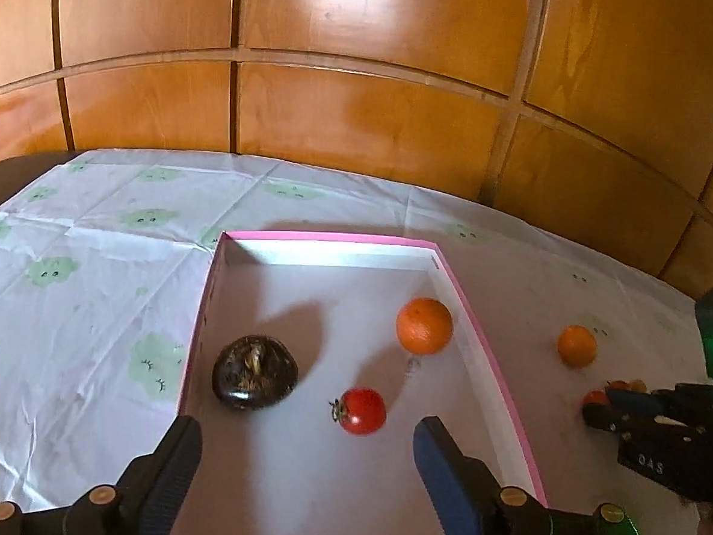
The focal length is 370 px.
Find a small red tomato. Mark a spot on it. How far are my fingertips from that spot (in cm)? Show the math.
Where the fingertips would meet: pixel (305, 417), depth ≈ 13.1 cm
Small red tomato: pixel (361, 411), depth ≈ 19.1 cm
Forward = object depth - fingertip depth = 19.1 - 13.1 = 6.0 cm
Right of the fingertips ≈ 2.9 cm
Down from the fingertips ≈ 1.3 cm
Distance = √(forward² + right² + down²) = √(6.0² + 2.9² + 1.3²) = 6.8 cm
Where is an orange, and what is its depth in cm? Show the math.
Location: (424, 325)
Edges: (424, 297), (424, 355)
Apparent size = 355 - 297 = 58 px
Actual size ≈ 3.8 cm
Depth = focal length · actual size / apparent size = 370 · 3.8 / 58 = 24.2 cm
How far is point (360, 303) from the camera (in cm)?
28.2
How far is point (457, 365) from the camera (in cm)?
24.6
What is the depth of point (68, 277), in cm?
28.8
